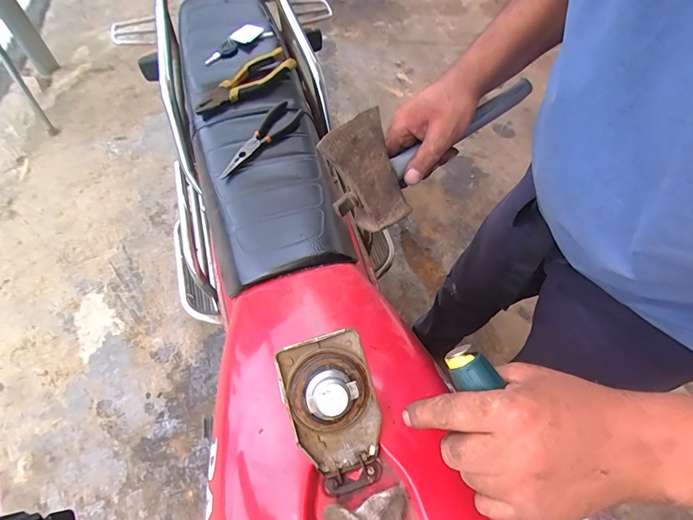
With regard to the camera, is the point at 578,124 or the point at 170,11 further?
the point at 170,11

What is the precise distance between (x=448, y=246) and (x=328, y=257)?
3.522 feet

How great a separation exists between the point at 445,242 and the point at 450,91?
3.915 ft

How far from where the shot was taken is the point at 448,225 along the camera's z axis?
5.149 ft

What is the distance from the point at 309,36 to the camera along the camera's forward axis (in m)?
0.869

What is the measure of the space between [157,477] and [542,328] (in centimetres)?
111.0

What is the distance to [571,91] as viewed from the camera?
0.262 metres

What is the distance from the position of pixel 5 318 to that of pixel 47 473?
1.936 ft

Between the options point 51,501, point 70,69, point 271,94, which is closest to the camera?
point 271,94

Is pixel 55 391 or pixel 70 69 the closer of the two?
pixel 55 391

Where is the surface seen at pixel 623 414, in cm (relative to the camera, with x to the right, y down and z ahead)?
(17.3, 9.7, 22.6)

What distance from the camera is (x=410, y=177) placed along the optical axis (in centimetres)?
40.4

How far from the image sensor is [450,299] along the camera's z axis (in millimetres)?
918

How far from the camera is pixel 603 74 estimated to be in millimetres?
236

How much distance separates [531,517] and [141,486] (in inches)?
46.63

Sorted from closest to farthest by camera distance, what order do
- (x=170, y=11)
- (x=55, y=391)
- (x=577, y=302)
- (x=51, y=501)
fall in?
(x=577, y=302), (x=170, y=11), (x=51, y=501), (x=55, y=391)

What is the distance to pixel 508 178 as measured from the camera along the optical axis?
1.685 meters

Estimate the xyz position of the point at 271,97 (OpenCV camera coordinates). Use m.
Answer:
(-0.135, -0.292, 0.650)

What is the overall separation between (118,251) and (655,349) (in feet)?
5.426

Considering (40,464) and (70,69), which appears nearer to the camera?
(40,464)

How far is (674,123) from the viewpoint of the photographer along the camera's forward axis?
0.659ft

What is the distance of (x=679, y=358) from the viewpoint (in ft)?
1.491

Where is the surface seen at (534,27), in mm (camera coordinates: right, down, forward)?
(199, -245, 381)
